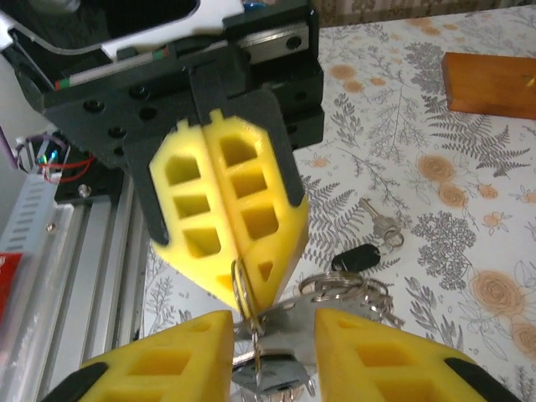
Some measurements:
Estimate how far the black key tag located at <363, 257> sits to the left or right of the gripper tips. Use cm. Answer: 8.7 cm to the right
What distance along the pointing axis separates the jaws from the black key tag located at <363, 257>? Use cm. Answer: Roughly 18.2 cm
